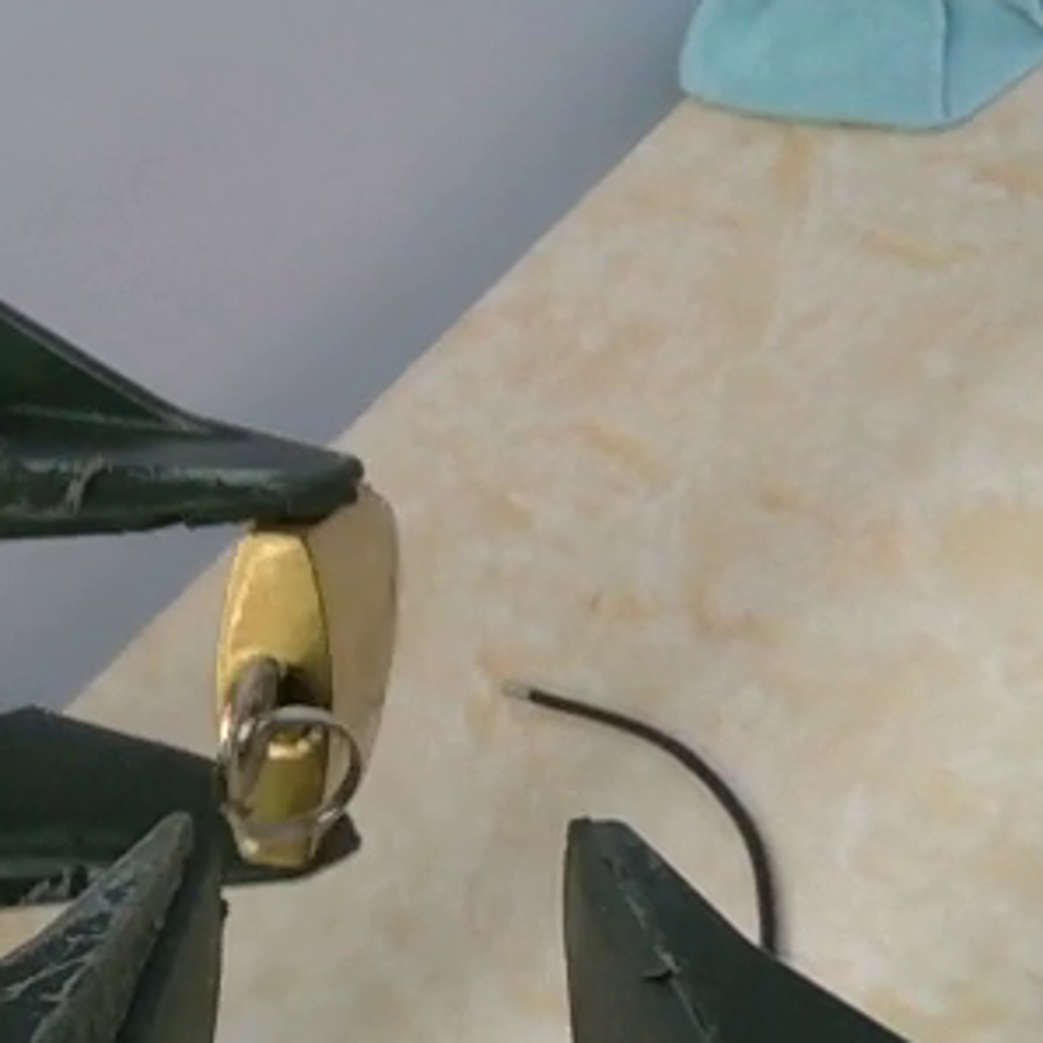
Tell me the distance between the camera and the brass padlock. Looks like 15.5 centimetres.
So how long's the brass padlock? It's about 3.8 centimetres long.
